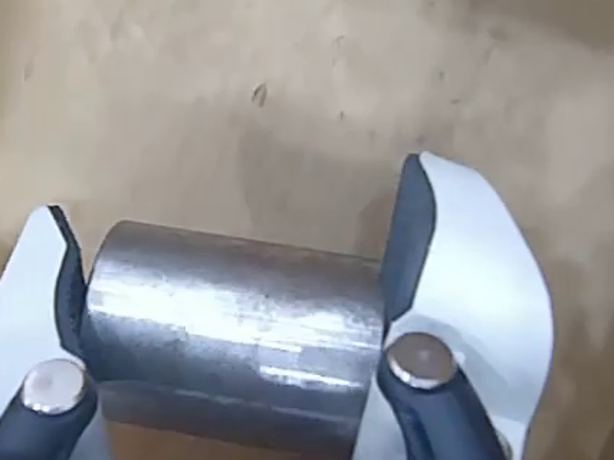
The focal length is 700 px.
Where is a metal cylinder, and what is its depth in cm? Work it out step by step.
Pixel: (210, 335)
Opposite edges: (215, 438), (246, 240)
Apparent size = √((246 − 215)² + (438 − 240)²) = 200 px
Real size ≈ 3.3 cm
Depth = focal length × real size / apparent size = 700 × 3.3 / 200 = 11.6 cm
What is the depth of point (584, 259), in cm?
18.8
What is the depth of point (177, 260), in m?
0.118
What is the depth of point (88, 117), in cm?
25.0
